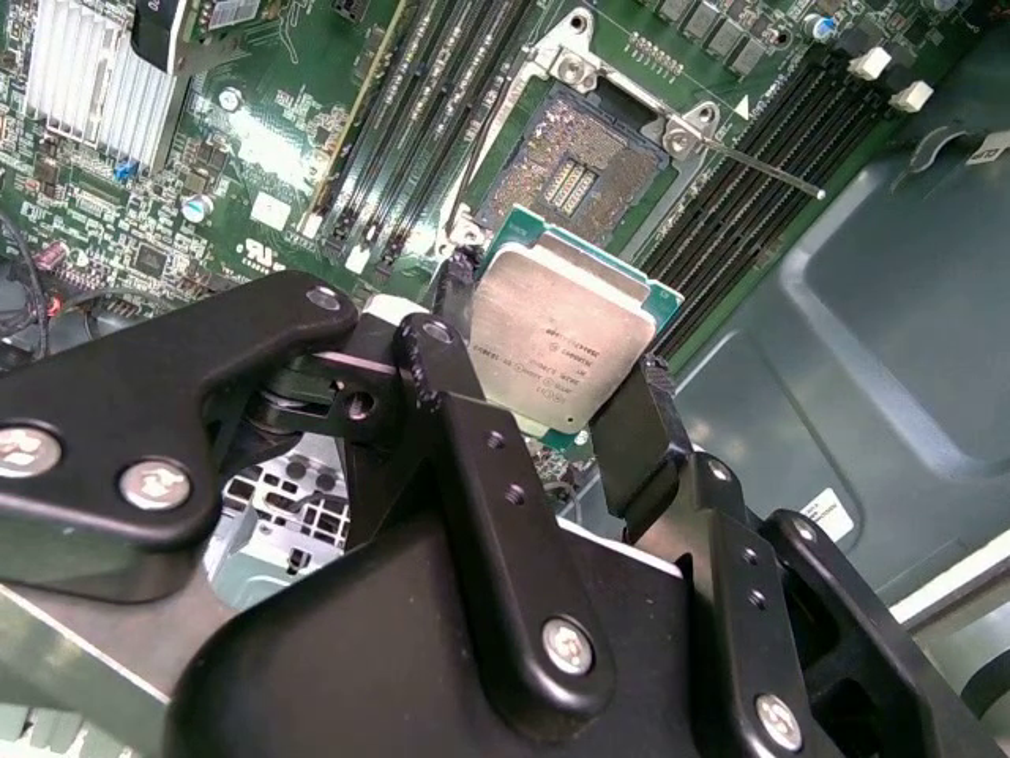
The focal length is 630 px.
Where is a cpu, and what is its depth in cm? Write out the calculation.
Pixel: (576, 308)
Opposite edges: (477, 286), (628, 370)
Span in the image = √((628 - 477)² + (370 - 286)²) = 173 px
Real span ≈ 4.2 cm
Distance = focal length · real span / span in the image = 630 · 4.2 / 173 = 15.3 cm
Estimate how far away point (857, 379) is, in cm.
19.6
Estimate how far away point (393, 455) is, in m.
0.102
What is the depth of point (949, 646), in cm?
31.0
